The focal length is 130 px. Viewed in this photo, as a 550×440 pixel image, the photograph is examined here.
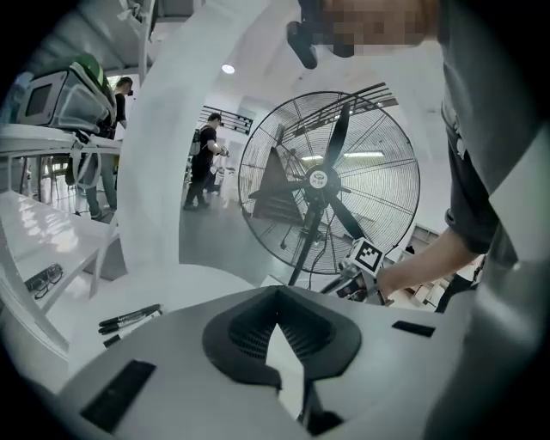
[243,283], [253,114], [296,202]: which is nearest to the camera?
[243,283]

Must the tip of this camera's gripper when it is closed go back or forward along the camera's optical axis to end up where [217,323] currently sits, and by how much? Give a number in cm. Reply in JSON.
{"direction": "back", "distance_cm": 5.9}

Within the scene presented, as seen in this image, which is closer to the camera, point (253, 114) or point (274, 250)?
point (274, 250)

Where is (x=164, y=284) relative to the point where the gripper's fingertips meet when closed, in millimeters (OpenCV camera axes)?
(-310, 129, 162)

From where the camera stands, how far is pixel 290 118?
475 mm

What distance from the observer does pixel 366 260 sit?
22.4 centimetres

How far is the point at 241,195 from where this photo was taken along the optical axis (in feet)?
2.13

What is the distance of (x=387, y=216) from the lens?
15.60 inches

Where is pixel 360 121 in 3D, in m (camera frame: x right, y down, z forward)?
(0.333, -0.372, 0.372)

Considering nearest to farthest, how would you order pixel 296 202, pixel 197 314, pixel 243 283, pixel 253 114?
pixel 197 314 → pixel 243 283 → pixel 296 202 → pixel 253 114

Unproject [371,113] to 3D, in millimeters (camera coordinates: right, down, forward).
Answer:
(378, -404, 344)

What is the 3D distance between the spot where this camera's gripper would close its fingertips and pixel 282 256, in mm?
564

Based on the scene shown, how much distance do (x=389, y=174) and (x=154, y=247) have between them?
39.03 inches

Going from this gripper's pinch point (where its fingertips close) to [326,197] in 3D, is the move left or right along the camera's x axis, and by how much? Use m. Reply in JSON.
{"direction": "right", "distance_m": 0.208}

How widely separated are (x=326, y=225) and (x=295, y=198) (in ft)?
0.60

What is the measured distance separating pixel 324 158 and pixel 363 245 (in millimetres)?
368

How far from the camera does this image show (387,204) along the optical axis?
1.280 ft

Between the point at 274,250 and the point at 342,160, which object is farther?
the point at 274,250

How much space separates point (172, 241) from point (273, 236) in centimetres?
55.0

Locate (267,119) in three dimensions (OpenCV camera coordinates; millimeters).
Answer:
(-28, -462, 514)

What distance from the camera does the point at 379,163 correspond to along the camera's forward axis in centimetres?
38.0

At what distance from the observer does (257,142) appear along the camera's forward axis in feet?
1.84

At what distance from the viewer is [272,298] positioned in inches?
3.64

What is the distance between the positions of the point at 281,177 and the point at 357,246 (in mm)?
415

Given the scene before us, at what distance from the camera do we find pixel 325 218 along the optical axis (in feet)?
1.76

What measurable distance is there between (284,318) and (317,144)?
0.55 meters
